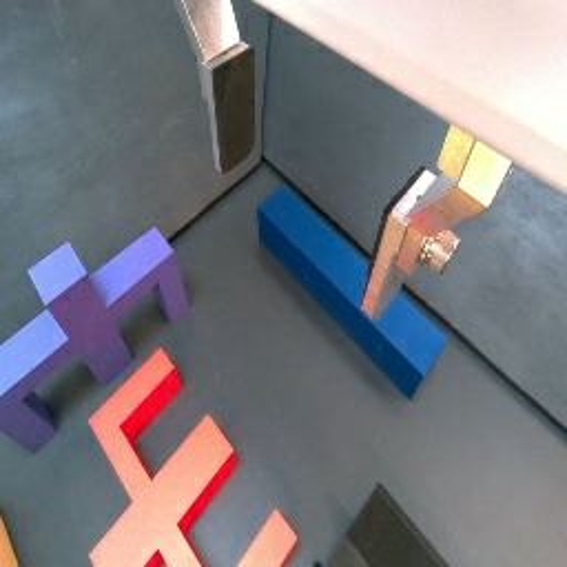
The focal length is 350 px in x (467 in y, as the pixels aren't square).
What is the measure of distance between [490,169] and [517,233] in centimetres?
25.8

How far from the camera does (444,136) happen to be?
33.2 cm

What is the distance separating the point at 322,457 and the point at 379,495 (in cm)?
5.8

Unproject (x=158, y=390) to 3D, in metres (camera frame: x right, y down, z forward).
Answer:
(-0.097, 0.064, 0.283)

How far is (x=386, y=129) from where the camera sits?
1.184 feet

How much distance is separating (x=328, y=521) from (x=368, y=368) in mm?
105

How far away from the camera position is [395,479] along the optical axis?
0.273 m

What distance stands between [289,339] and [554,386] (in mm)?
225

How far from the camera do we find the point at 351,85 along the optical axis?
1.248 ft

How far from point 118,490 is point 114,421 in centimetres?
4.3

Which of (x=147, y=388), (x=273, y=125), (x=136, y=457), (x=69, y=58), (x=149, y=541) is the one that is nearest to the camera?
(x=149, y=541)

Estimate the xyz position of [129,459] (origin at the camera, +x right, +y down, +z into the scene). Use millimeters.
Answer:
(-108, 95, 252)

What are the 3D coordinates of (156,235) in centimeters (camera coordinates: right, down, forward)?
(-10.5, -3.3, 30.0)

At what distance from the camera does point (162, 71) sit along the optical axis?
36.5cm

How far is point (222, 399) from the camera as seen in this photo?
304mm

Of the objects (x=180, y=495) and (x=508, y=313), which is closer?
(x=180, y=495)

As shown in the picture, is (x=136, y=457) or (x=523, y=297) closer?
(x=136, y=457)

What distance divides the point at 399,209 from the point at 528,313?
0.832ft

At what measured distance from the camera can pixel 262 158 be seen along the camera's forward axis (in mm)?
450

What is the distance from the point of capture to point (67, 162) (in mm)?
324

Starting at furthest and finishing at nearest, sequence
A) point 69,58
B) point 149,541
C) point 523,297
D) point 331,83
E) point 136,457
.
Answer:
point 331,83 → point 69,58 → point 523,297 → point 136,457 → point 149,541

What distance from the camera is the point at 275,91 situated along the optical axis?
43.2cm

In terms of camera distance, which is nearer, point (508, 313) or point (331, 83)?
point (508, 313)
